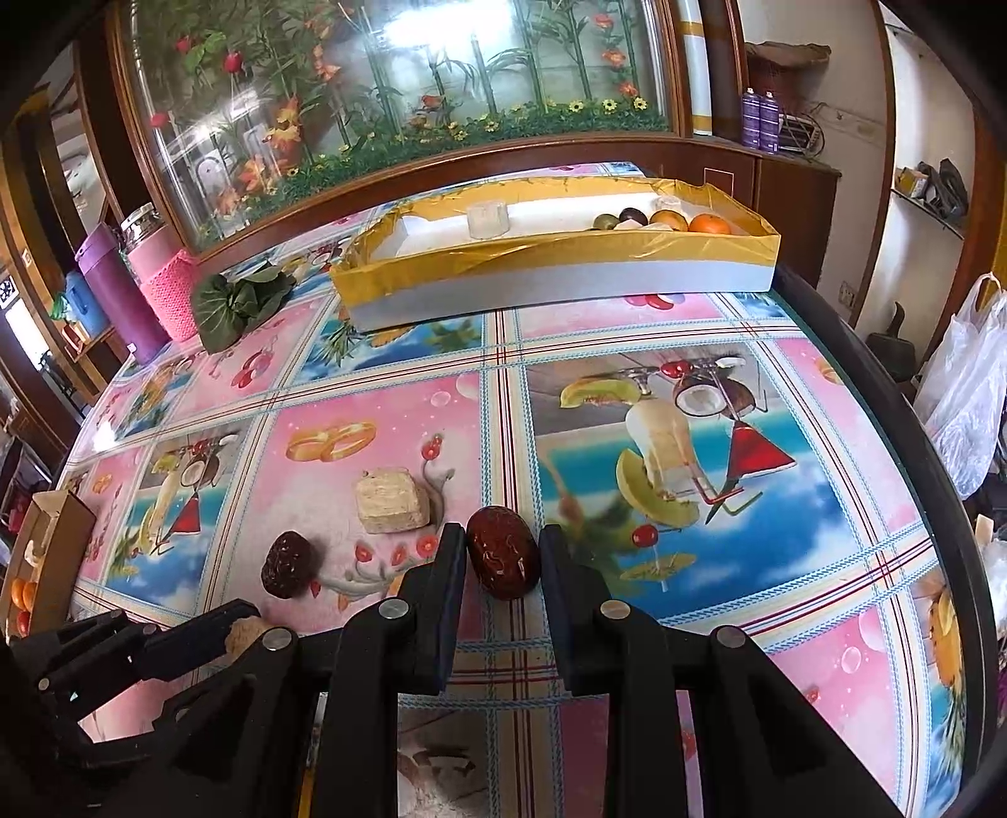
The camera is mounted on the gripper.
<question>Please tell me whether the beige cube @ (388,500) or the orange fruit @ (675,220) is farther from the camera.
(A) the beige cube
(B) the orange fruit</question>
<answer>B</answer>
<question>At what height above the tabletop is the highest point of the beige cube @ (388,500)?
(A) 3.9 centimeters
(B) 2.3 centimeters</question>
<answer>B</answer>
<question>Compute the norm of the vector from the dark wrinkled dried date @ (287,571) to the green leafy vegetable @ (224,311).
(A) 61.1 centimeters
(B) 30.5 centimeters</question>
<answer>B</answer>
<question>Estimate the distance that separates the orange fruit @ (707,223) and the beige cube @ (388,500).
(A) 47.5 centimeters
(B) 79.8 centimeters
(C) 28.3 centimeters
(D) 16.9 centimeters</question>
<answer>C</answer>
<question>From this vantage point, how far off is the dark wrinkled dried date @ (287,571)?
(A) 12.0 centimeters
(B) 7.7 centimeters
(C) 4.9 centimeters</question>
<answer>A</answer>
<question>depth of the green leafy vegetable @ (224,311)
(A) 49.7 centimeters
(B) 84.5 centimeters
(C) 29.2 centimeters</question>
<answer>C</answer>
